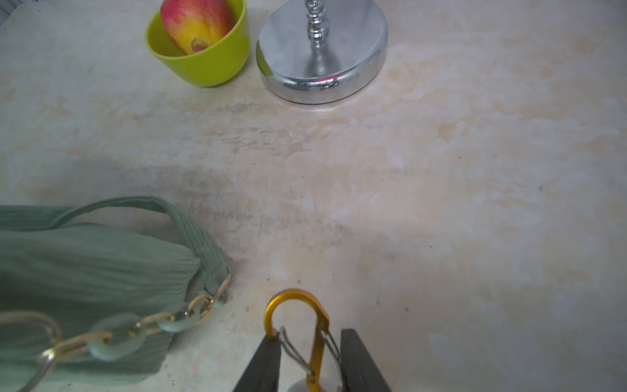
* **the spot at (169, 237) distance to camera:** 19.9 centimeters.
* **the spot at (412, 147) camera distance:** 19.7 centimeters.
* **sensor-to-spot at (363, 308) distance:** 15.9 centimeters.
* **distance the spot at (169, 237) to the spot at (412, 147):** 23.1 centimeters.
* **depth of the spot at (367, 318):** 15.6 centimeters.
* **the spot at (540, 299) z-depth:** 14.6 centimeters.
